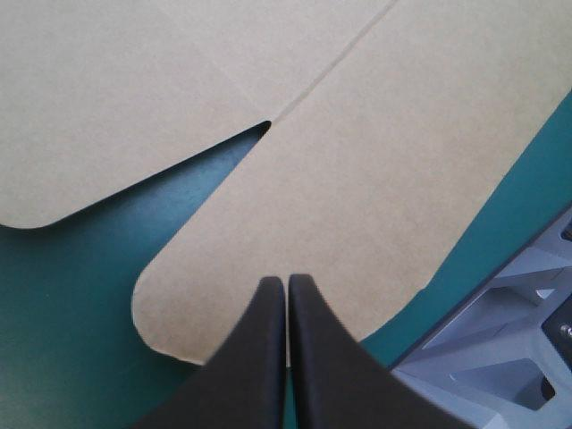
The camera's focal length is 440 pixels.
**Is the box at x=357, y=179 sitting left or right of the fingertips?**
Right, judging by the image.

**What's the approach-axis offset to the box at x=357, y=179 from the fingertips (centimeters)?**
9.4 centimeters in the pointing direction.

